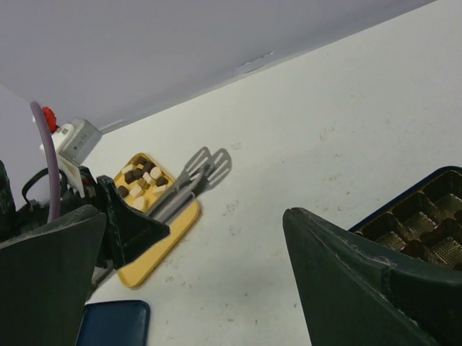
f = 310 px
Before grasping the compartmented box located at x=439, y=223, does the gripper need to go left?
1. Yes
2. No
2
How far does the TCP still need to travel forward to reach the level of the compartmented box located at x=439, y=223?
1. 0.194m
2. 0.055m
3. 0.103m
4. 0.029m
3
